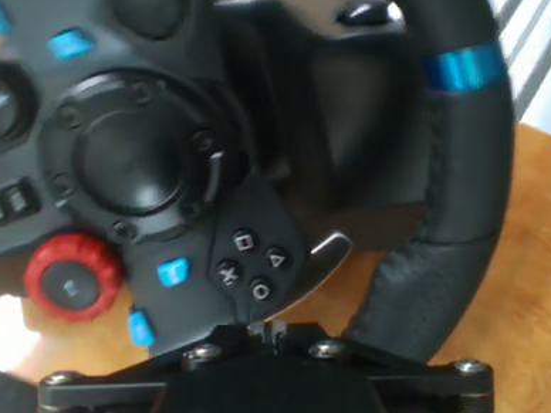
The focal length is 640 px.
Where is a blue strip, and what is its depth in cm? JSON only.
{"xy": [463, 70], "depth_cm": 21.8}
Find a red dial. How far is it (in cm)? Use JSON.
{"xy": [71, 278], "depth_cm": 24.7}
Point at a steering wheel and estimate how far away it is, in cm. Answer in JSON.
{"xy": [104, 87], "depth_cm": 23.2}
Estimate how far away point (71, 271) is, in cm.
24.6
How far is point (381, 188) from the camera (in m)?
0.333
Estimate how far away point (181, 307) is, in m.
0.260
